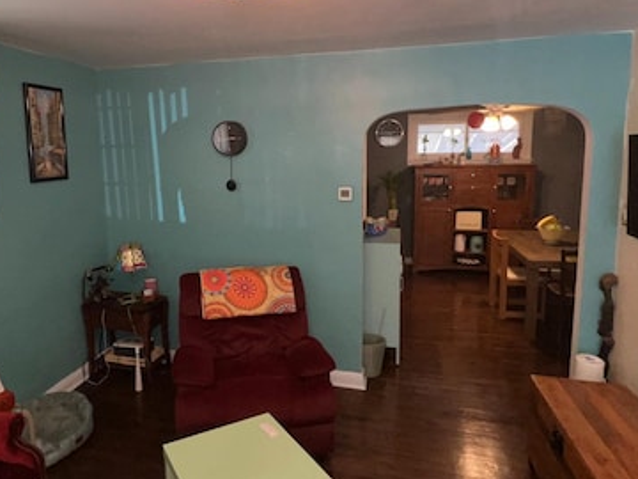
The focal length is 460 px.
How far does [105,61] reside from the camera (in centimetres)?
298

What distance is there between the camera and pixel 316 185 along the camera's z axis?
10.6 ft

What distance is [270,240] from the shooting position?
11.0 feet

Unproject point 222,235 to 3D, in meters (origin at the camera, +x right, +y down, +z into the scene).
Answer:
(-0.76, -0.05, 3.41)

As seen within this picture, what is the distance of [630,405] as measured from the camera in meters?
2.41

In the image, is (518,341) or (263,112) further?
(518,341)

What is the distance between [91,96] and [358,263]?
2369 millimetres

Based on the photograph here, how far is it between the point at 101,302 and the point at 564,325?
3.63 metres

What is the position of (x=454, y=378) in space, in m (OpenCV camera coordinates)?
(0.95, 1.00, 3.60)

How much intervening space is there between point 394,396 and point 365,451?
673mm

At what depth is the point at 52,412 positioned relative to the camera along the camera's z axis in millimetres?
2606

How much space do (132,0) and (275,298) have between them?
190 centimetres

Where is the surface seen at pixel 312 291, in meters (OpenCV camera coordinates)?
(-0.08, 0.37, 3.40)

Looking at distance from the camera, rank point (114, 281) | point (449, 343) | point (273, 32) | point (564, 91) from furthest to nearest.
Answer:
point (449, 343), point (114, 281), point (564, 91), point (273, 32)

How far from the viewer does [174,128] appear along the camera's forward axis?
10.7 ft

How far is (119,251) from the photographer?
3346 mm

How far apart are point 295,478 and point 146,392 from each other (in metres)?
1.75

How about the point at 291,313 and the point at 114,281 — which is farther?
the point at 114,281

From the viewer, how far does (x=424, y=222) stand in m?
6.31

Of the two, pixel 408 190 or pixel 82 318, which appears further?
pixel 408 190

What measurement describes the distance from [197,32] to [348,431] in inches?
97.5

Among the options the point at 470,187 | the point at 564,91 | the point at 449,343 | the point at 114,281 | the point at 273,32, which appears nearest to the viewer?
the point at 273,32

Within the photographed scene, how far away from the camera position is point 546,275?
4.38 meters
